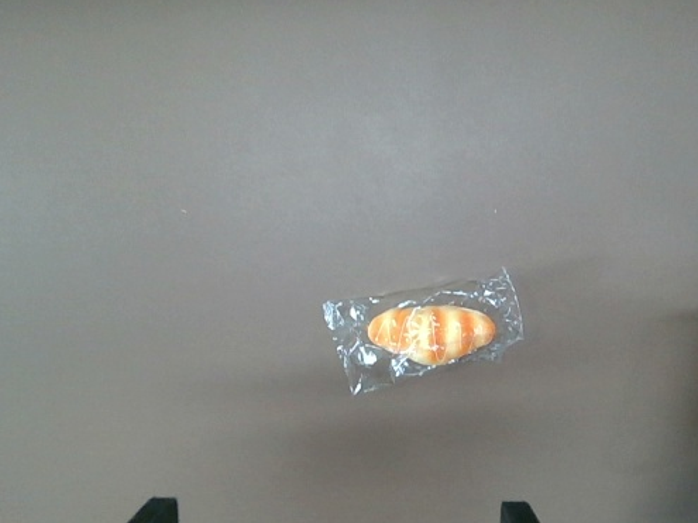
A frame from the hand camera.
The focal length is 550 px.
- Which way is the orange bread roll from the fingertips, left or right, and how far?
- right 71 mm
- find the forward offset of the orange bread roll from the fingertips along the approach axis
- 378 mm
